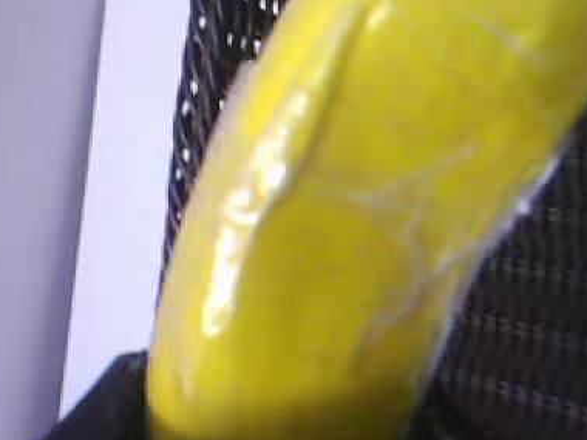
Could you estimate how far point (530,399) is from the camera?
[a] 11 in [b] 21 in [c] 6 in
a

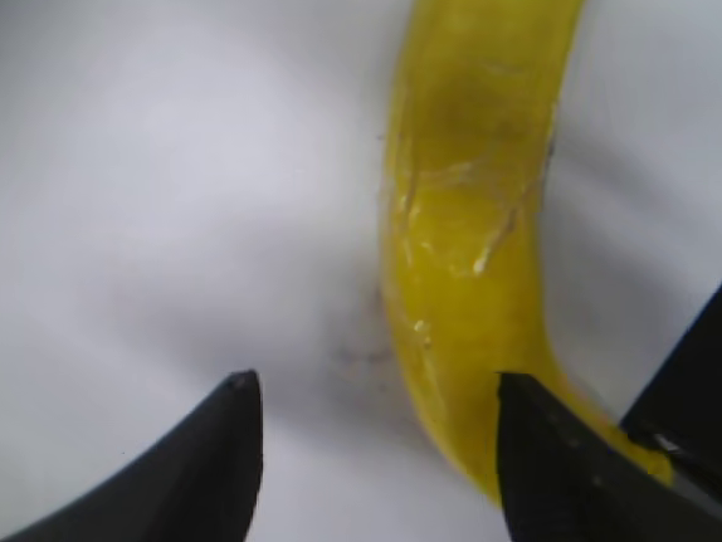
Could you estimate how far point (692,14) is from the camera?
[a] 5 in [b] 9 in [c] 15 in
a

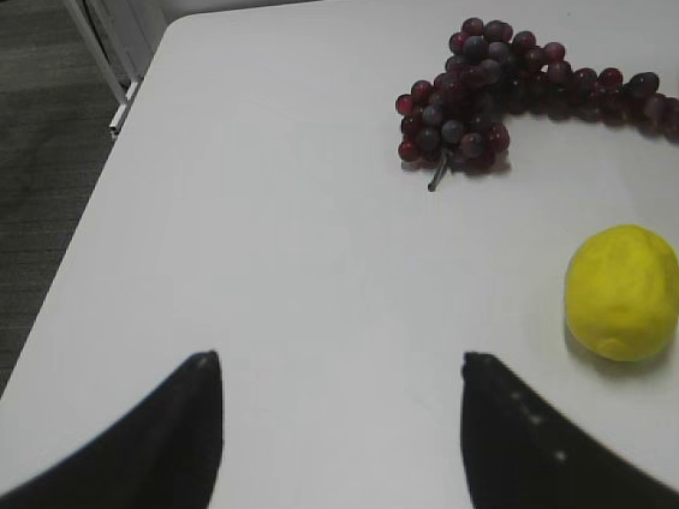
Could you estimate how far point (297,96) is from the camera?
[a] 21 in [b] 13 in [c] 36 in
a

